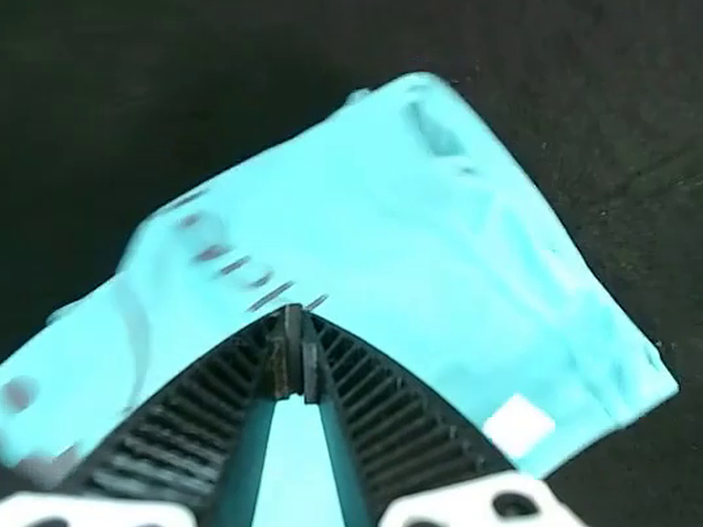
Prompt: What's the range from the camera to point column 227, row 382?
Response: 0.105 m

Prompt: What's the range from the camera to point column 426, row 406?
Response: 0.101 m

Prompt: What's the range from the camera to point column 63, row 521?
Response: 0.073 m

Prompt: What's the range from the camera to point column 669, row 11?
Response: 0.161 m

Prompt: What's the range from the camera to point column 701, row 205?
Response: 0.171 m

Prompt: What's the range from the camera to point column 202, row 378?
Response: 0.105 m

